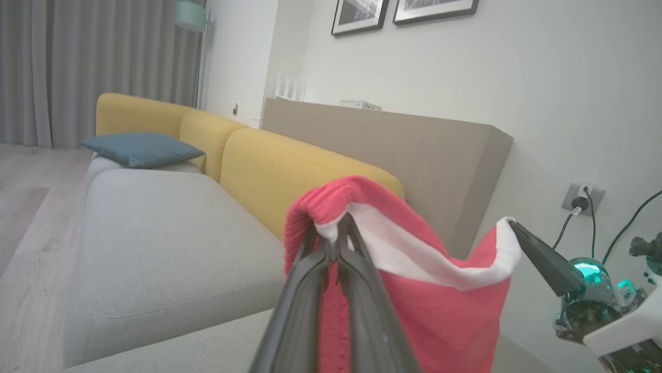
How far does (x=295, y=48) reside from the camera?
6.104 ft

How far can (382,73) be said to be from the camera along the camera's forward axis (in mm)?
1383

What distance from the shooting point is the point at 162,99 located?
3073 millimetres

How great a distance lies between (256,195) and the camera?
1.17m

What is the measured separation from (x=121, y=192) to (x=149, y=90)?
8.906 ft

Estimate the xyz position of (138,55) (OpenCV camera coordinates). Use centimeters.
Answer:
(-219.9, -162.8, 279.2)

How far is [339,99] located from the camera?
5.376 ft

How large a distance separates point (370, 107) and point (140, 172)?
1.19 meters

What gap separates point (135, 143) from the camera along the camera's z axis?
1.43m

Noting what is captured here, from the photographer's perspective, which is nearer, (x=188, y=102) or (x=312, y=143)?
(x=312, y=143)

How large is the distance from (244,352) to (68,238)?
1.39 meters

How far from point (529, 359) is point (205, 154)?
74.76 inches

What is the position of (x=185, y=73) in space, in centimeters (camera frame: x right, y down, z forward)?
(-183.6, -156.5, 314.4)

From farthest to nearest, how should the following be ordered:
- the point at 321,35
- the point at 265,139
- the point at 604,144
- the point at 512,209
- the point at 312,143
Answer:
the point at 321,35
the point at 312,143
the point at 265,139
the point at 512,209
the point at 604,144

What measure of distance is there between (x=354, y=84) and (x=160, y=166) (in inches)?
49.47

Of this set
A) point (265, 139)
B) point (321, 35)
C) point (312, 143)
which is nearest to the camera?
point (265, 139)

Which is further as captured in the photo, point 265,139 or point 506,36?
point 265,139

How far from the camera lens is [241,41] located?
2164 millimetres

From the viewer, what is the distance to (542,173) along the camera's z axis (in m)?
0.85

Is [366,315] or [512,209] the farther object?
[512,209]

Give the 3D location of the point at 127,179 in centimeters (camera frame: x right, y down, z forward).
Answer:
(-92.0, -8.0, 111.7)

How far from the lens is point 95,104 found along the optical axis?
2.69 meters

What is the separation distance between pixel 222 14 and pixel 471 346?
11.033 feet
